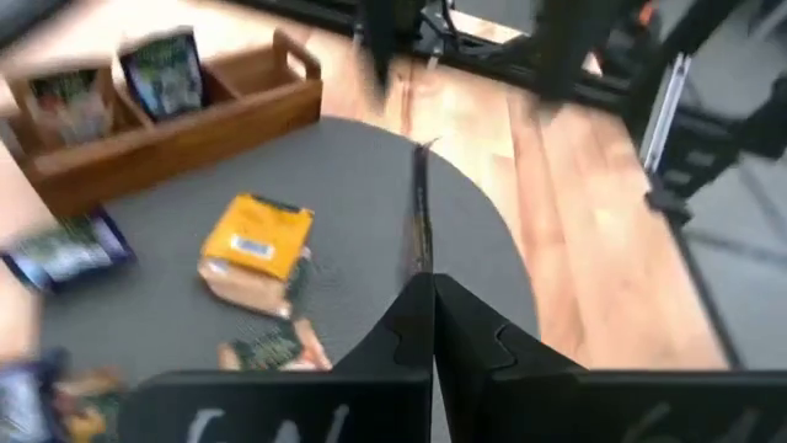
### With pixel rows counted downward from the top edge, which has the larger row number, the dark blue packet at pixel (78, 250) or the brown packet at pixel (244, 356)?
the brown packet

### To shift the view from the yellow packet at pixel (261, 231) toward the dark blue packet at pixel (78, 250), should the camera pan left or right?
left

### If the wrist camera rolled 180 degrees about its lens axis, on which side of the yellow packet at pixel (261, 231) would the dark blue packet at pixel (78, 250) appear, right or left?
right

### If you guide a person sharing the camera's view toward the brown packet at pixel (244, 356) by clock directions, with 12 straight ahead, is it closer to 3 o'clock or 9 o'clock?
9 o'clock

